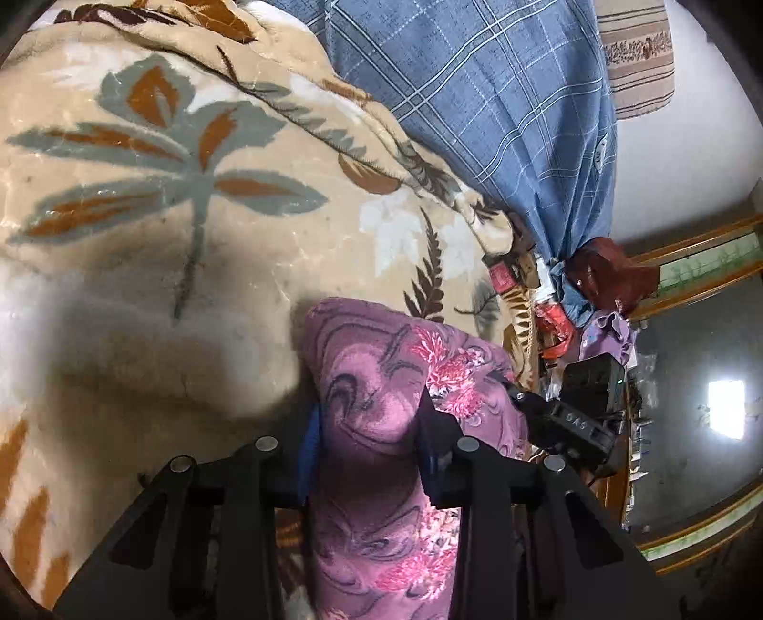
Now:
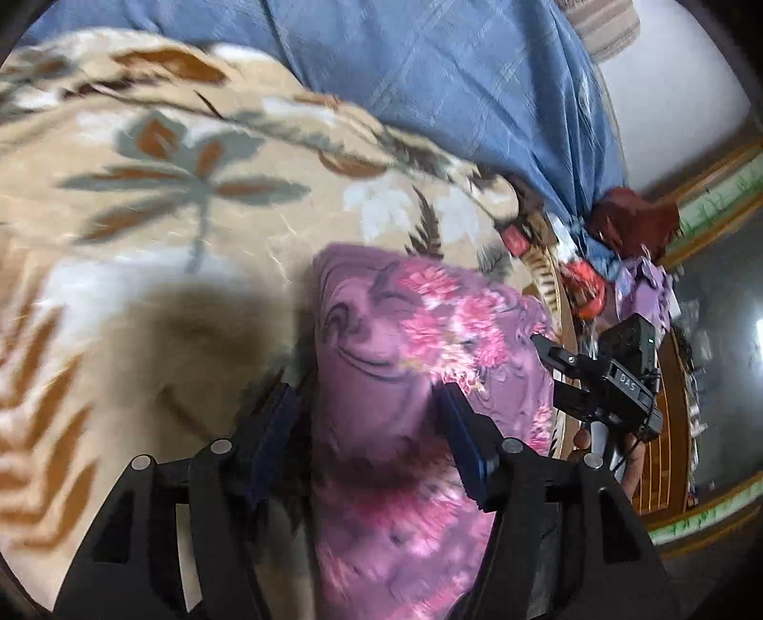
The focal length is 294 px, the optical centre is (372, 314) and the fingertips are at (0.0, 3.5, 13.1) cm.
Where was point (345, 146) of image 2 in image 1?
[367, 152]
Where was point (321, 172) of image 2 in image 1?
[339, 179]
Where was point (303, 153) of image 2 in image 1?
[323, 151]
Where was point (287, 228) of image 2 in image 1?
[298, 252]
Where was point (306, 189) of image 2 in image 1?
[323, 199]
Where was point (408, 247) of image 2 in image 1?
[415, 282]
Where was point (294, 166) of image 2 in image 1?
[312, 166]
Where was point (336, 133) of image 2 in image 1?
[360, 133]
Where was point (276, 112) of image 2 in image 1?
[301, 94]
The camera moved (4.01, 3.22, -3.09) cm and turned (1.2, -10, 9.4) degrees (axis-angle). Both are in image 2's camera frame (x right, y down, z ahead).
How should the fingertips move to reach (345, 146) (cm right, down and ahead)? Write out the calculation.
Match in image 1: (367, 152)
Lens distortion: significant, but it mostly cancels in the depth
Corrected for the turn = (367, 152) rotated by (-1.2, 10, -9.4) degrees = (392, 158)
Disparity in x = 392 - 345 = 47 px
Pixels from centre = 392 - 372 = 20 px
Depth = (focal length * move right - pixels from centre * move ahead) / disparity = (294 * 4.01 - 20 * (-3.09)) / 47 = (1178.94 - (-61.8)) / 47 = 1240.74 / 47 = 26.4 cm
Right of the camera ≈ -2.7 cm
Down from the camera ≈ -17.1 cm
Offset = (right, down, depth) - fingertips = (-2.7, -17.1, 26.4) - (0.0, 3.5, 13.1) = (-2.7, -20.6, 13.3) cm
Would the fingertips close on that exact spot? no
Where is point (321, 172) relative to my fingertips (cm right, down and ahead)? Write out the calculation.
Match in image 1: (339, 179)
Lens distortion: small
Corrected for the turn = (339, 179) rotated by (-1.2, 10, -9.4) degrees = (370, 191)
Disparity in x = 370 - 321 = 49 px
Pixels from centre = 370 - 372 = -2 px
Depth = (focal length * move right - pixels from centre * move ahead) / disparity = (294 * 4.01 - (-2) * (-3.09)) / 49 = (1178.94 - 6.18) / 49 = 1172.76 / 49 = 23.9 cm
Right of the camera ≈ -4.6 cm
Down from the camera ≈ -12.7 cm
Offset = (right, down, depth) - fingertips = (-4.6, -12.7, 23.9) - (0.0, 3.5, 13.1) = (-4.6, -16.2, 10.8) cm
Would the fingertips close on that exact spot? no
